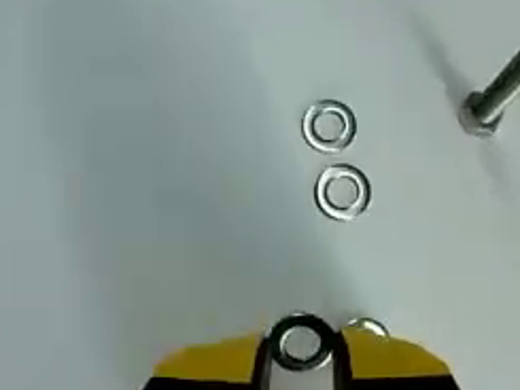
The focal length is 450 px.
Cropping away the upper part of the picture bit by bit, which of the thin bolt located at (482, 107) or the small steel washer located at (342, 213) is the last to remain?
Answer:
the small steel washer
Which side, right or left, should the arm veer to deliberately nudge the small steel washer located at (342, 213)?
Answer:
right
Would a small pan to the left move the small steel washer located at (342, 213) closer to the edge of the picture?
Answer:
yes
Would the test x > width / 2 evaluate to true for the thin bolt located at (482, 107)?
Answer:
yes
